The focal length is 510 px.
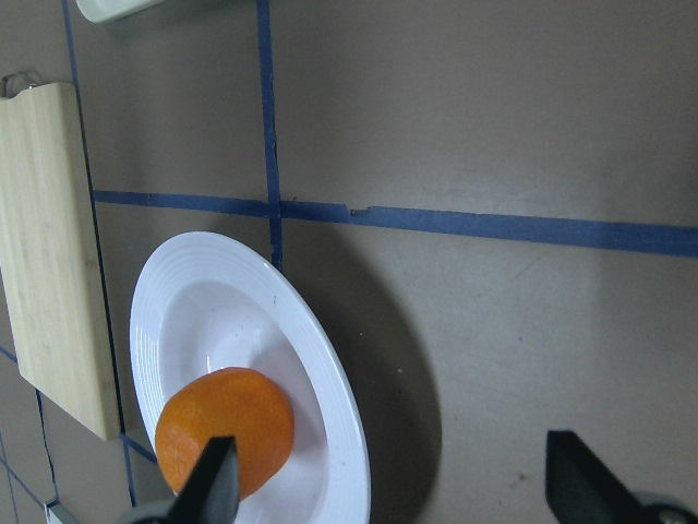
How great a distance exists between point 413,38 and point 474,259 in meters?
0.098

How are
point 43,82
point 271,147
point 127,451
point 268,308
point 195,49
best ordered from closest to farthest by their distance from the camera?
point 268,308
point 271,147
point 195,49
point 43,82
point 127,451

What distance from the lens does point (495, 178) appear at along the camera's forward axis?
20.5 cm

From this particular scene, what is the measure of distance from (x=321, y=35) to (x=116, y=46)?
203mm

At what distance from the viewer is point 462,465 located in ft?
0.789

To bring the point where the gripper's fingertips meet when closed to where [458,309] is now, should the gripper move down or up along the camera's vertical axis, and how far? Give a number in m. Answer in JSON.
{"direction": "up", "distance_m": 0.036}

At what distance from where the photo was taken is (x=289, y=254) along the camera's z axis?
0.955 feet

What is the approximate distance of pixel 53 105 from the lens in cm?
42.4

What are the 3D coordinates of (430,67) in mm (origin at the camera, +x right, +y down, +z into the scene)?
(33, -82, 215)

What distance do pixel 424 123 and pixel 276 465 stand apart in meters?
0.200

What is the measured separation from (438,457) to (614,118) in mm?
170

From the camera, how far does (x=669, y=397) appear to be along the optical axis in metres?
0.179

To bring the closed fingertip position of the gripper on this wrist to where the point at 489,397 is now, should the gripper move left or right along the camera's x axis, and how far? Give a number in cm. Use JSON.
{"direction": "right", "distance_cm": 4.9}

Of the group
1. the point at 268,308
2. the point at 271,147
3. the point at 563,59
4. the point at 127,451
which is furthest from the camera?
the point at 127,451

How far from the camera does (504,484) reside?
228 mm

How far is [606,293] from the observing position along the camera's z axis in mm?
186

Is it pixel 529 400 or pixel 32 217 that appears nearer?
pixel 529 400

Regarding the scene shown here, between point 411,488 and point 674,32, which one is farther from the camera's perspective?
point 411,488

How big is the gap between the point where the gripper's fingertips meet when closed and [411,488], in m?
0.121

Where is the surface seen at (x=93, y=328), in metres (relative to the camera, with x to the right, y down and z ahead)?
(-0.236, 0.060, 0.464)

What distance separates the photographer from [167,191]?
36.2 cm

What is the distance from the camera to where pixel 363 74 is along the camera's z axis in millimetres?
237

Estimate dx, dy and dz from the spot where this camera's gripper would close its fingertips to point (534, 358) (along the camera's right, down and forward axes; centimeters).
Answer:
(6.4, -1.8, 4.8)

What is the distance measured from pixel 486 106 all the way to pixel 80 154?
0.365 meters

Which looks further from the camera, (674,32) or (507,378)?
(507,378)

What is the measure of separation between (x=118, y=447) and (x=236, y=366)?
258mm

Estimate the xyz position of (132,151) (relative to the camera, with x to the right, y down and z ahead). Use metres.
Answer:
(-0.164, -0.083, 0.381)
